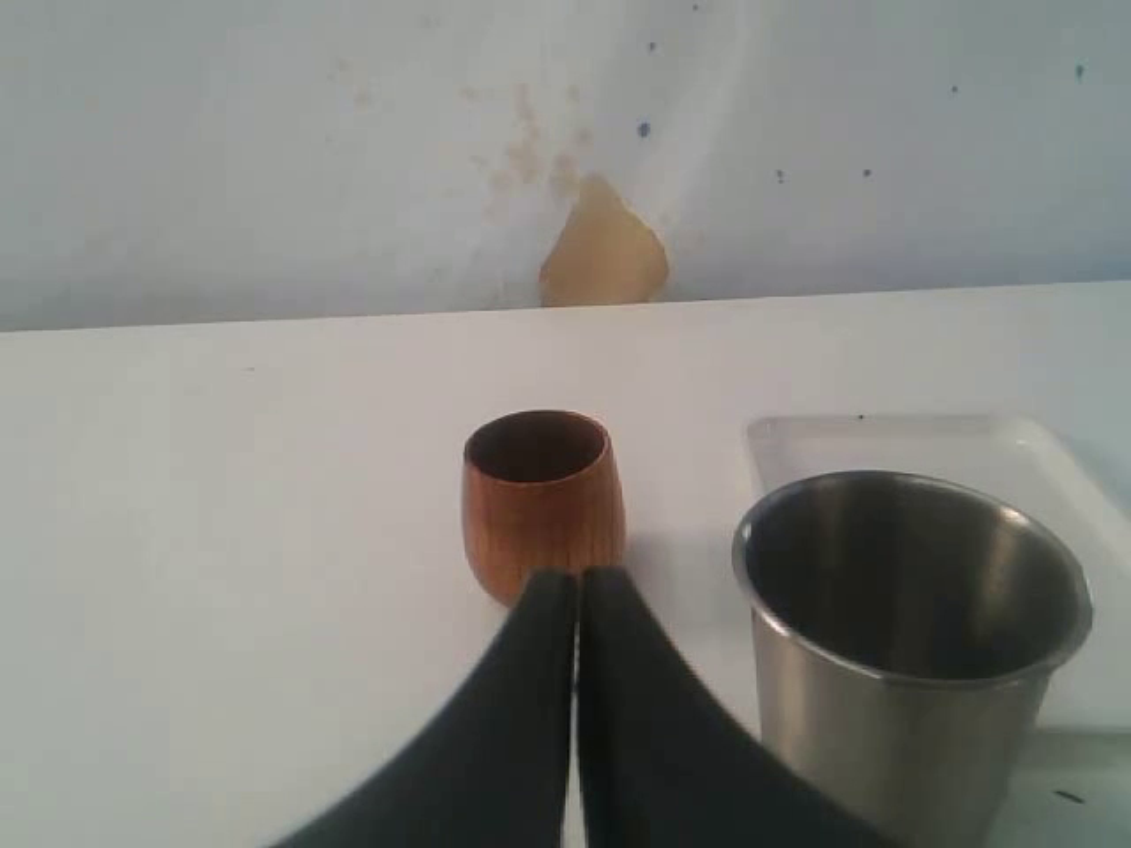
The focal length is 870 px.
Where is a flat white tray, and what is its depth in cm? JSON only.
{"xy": [831, 451], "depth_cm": 51.1}
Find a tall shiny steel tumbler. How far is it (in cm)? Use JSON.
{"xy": [910, 619], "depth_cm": 32.3}
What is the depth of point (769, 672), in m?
0.27
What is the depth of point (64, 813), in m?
0.33
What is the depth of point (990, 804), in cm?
27.3
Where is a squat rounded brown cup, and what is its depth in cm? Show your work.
Pixel: (539, 504)
Edges: (464, 515), (620, 496)
Apparent span = √((620 - 464)² + (515 - 496)²) = 157 px
True span ≈ 6.8 cm
Distance = focal length × true span / apparent span = 870 × 6.8 / 157 = 37.7 cm
